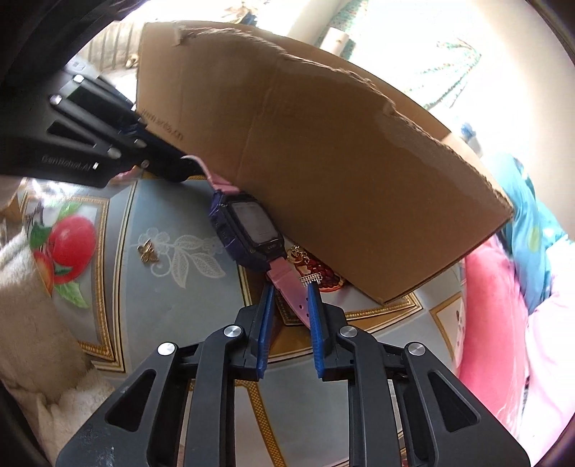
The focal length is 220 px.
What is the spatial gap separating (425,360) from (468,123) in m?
1.962

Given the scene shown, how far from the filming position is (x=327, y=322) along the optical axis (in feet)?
0.291

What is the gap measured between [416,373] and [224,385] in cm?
6.1

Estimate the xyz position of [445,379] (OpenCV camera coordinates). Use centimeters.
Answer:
(5.0, 4.7, 4.8)

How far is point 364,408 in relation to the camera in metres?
0.044

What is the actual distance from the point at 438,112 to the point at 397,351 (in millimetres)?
2123

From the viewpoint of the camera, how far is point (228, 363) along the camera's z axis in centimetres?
6.4

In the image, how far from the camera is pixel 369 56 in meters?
1.385

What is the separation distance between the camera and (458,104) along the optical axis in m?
1.239

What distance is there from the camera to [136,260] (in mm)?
131

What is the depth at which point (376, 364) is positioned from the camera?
2.40 inches

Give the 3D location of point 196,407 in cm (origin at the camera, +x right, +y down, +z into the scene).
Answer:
(-2.7, 4.8, 4.3)

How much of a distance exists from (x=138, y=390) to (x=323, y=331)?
0.074 meters

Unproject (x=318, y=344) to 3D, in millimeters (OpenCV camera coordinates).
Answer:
(9, 41, 76)

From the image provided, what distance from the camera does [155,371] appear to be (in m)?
0.053

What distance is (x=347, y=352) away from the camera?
0.239 ft

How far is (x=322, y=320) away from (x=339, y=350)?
0.017 meters

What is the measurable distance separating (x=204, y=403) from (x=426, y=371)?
70mm
